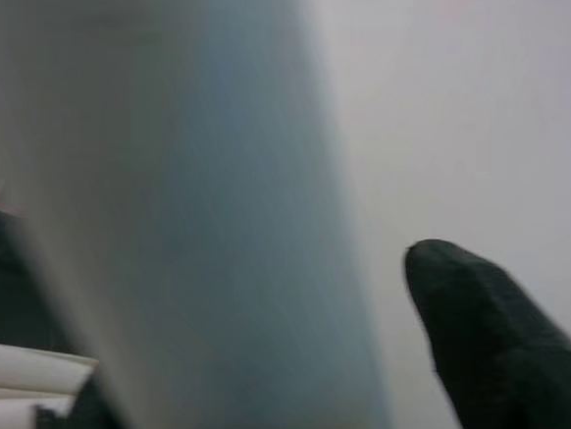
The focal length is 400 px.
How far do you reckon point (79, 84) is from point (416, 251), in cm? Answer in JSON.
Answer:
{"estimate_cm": 7.6}
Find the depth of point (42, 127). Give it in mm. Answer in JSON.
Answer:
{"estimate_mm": 79}
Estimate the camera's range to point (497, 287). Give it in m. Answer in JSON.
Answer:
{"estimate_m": 0.070}
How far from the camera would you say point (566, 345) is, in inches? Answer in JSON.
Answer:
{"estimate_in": 2.4}
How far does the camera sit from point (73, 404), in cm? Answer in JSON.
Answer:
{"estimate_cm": 6.7}
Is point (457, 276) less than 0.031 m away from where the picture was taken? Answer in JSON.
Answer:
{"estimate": false}
